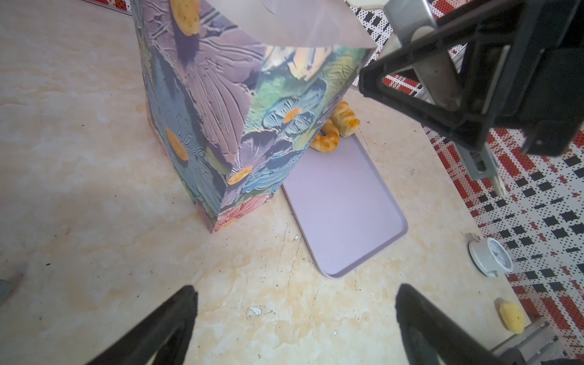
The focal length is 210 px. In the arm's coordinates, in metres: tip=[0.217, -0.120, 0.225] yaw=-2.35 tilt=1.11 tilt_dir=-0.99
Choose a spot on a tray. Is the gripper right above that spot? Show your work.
Tray: at (347, 205)
Spot straight below the gripper: (229, 320)
Error right in the image ≈ 0.209 m
Error up in the image ≈ 0.190 m
Image right, in the arm's axes = (cos(yaw), sin(yaw)) = (cos(-2.35), sin(-2.35)) = (-0.703, -0.711)
Image up, in the arm's axes = (-sin(yaw), cos(yaw)) = (0.711, -0.703)
Move = error right × image right + error up × image up = 0.209 × (-0.703, -0.711) + 0.190 × (0.711, -0.703) = (-0.012, -0.282) m
Target = tip + move = (0.217, -0.120) + (-0.012, -0.282) = (0.205, -0.402) m
Distance to move = √((-0.012)² + (-0.282)²) = 0.282 m
Lined up (within 0.02 m)? 0.282 ≥ 0.02, so no
